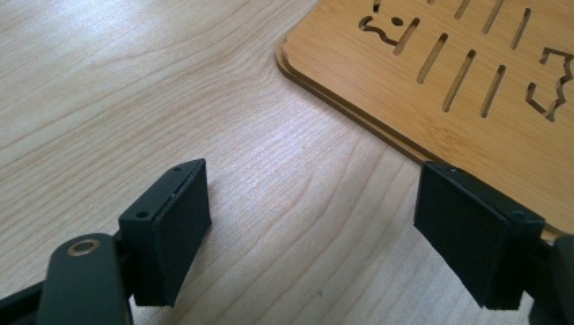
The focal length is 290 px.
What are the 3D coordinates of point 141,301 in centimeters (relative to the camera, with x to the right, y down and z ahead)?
(-3.3, 3.1, 6.6)

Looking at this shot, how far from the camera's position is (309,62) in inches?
4.84

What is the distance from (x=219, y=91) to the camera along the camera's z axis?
123mm

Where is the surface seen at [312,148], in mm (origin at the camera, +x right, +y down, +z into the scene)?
(10, -6, 117)

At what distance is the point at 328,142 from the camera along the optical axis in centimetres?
11.9

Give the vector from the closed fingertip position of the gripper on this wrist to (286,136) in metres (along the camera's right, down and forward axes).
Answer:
(-0.010, -0.018, 0.004)

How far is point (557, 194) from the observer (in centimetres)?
11.3

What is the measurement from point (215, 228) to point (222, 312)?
27mm

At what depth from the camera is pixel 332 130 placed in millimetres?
121

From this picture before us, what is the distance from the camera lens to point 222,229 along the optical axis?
4.03 inches

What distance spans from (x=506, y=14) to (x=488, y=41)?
25 millimetres

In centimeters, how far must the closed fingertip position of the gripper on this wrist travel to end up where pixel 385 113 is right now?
4.1

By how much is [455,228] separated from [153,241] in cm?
7.3

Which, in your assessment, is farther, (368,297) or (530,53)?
(530,53)

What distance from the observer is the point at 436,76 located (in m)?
0.128

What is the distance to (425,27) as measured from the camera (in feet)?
0.454

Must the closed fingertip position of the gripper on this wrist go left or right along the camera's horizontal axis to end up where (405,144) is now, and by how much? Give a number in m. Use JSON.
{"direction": "right", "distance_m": 0.038}

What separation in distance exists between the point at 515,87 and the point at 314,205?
106mm

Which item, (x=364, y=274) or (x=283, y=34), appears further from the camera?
(x=283, y=34)

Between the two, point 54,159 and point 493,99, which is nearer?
point 54,159

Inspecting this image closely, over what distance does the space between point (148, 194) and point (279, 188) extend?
0.163 feet

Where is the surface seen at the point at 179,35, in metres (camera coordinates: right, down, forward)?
(-0.048, -0.057, 0.131)

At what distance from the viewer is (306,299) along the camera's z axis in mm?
97

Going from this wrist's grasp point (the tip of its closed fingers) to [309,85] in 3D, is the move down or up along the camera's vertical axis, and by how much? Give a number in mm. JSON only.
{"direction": "up", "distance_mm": 40}

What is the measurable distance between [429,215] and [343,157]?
1.61 inches
